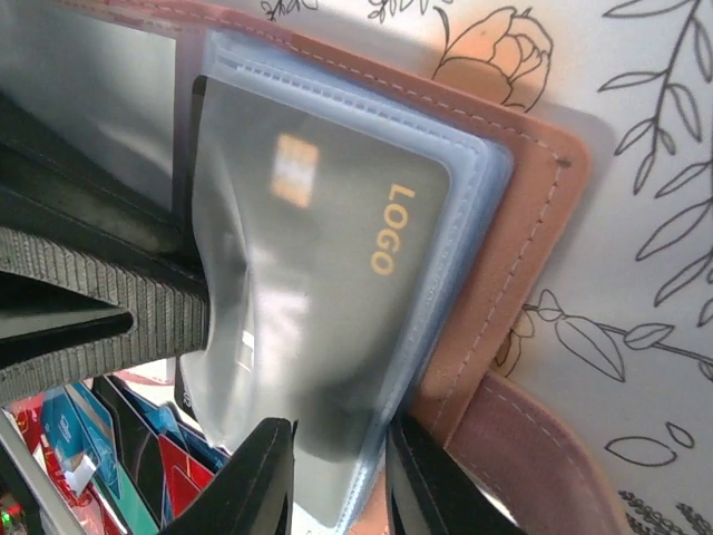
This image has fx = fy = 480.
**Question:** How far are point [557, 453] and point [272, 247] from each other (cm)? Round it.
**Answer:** 6

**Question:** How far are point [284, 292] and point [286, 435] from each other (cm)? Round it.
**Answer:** 3

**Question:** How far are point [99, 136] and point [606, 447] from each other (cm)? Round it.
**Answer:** 15

